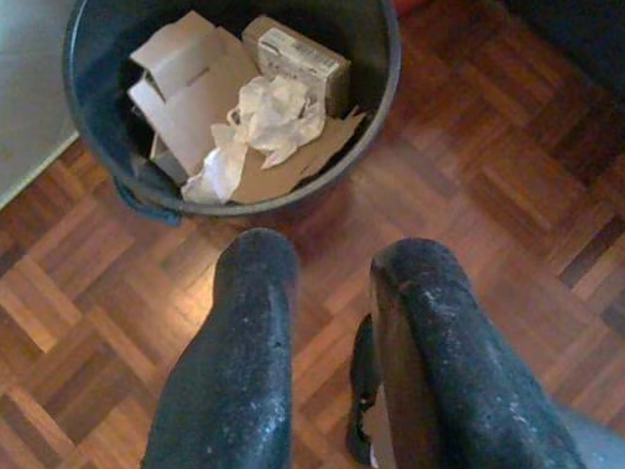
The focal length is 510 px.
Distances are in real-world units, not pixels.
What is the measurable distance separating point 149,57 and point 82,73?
0.079 meters

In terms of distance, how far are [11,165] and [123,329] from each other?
260 mm

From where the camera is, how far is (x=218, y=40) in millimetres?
559

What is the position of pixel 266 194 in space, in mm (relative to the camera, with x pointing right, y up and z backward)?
(-48, 41, -527)

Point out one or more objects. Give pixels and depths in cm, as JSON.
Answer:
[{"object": "black bin", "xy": [387, 37], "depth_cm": 43.2}, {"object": "parquet floor", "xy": [46, 348], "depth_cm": 66.2}]

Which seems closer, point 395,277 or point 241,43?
point 395,277

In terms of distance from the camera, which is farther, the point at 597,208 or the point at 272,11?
the point at 597,208

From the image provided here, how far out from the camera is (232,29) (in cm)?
59.2

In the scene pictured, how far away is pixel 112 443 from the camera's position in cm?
64.1

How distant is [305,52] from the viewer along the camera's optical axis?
0.554m

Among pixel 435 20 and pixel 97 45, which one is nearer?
pixel 97 45

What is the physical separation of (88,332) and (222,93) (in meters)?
0.365

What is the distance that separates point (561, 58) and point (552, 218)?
0.749 feet

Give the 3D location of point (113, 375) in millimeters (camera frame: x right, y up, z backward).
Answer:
(-264, -187, -655)

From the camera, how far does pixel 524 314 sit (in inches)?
25.84

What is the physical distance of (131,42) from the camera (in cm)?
51.7

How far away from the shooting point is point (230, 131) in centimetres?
56.2

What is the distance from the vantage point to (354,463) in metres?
0.631
